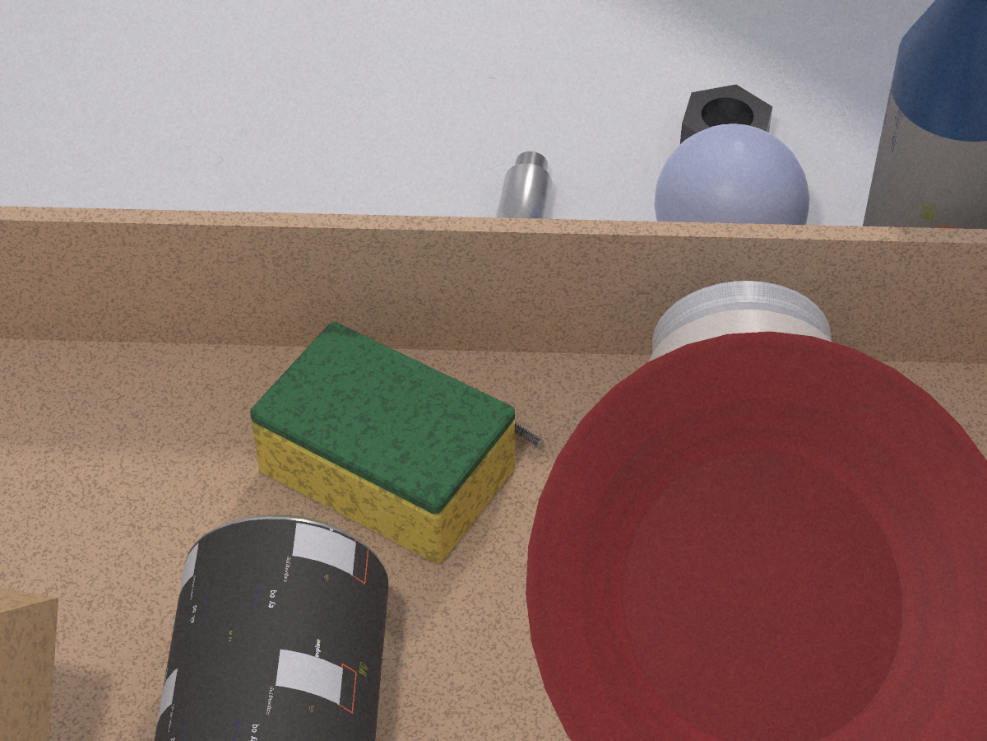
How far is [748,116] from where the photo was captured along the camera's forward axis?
0.89 metres

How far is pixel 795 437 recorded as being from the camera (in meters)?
0.67

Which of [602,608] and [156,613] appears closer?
[602,608]

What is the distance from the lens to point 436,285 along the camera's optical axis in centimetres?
78.3

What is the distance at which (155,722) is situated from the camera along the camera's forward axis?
2.284ft

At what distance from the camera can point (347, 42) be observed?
3.117 feet

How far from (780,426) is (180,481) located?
24.8cm

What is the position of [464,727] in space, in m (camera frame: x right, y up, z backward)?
(-0.011, -0.130, -0.694)

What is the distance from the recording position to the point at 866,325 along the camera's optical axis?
31.17 inches

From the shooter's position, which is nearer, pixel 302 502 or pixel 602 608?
pixel 602 608

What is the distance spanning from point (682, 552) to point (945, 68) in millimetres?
221

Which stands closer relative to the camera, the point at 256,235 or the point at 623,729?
the point at 623,729

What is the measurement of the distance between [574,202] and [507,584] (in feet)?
0.70

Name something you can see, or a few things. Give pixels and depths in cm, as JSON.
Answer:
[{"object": "plate", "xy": [763, 554], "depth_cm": 66.4}, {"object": "plug", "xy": [526, 188], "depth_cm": 85.0}]

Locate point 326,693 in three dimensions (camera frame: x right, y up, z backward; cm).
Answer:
(-5.5, -10.6, -62.8)

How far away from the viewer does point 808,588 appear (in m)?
0.67

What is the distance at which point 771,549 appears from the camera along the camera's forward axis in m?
0.67

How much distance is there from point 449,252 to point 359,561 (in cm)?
15.4
